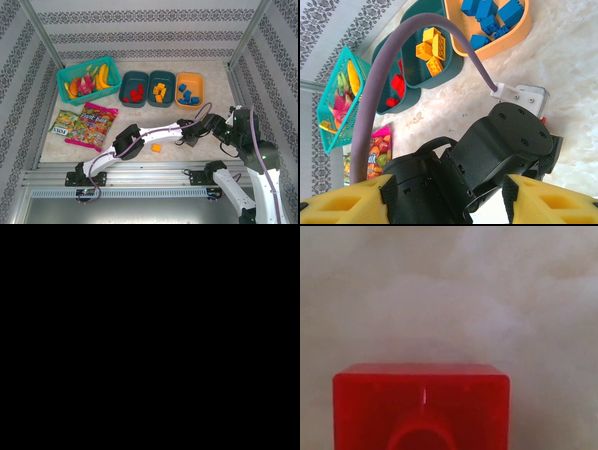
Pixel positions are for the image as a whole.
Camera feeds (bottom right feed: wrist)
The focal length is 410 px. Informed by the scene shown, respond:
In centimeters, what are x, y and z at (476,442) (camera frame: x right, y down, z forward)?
(0.5, 1.9, 7.4)

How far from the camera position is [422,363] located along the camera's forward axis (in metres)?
0.093

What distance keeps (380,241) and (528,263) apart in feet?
0.113

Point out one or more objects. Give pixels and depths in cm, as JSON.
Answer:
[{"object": "marble table", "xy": [465, 246], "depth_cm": 9.5}]

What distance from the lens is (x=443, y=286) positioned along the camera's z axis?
3.75 inches

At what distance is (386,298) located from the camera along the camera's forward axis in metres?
0.095

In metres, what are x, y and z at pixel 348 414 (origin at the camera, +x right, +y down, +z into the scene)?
(-0.018, 0.014, 0.075)

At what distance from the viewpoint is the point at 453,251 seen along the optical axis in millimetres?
95

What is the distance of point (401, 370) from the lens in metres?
0.079

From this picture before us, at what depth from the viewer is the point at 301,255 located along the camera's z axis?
93mm

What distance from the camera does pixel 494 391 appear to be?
0.242 ft

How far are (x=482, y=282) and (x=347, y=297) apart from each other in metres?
0.031

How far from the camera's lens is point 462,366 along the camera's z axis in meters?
0.091

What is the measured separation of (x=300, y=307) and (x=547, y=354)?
5.8cm

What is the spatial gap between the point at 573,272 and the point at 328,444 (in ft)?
0.231
